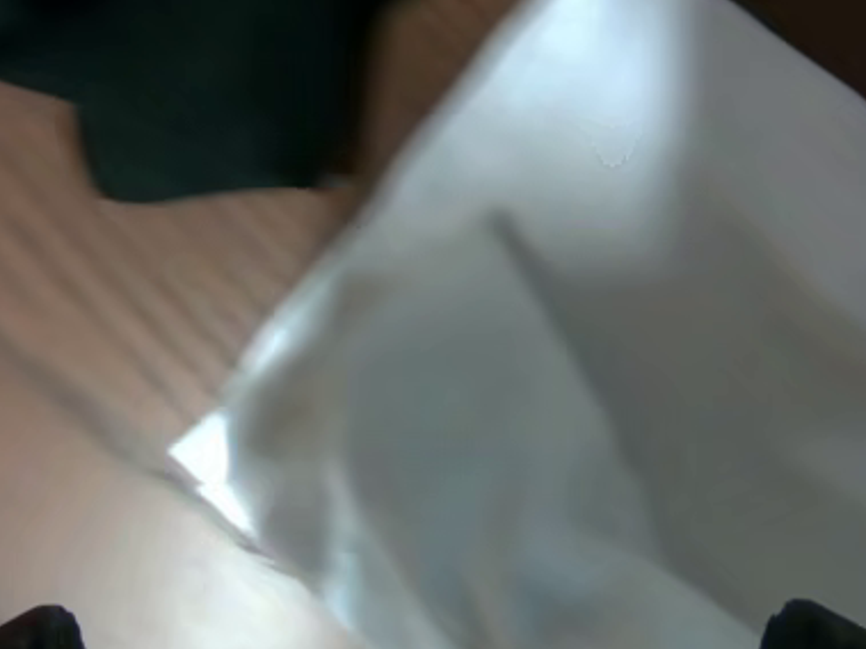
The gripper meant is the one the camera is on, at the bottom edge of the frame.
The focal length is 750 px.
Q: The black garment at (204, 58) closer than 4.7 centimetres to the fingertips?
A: Nope.
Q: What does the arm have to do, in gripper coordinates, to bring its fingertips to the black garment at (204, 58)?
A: 3.3 centimetres left, 6.7 centimetres up, 5.1 centimetres forward.
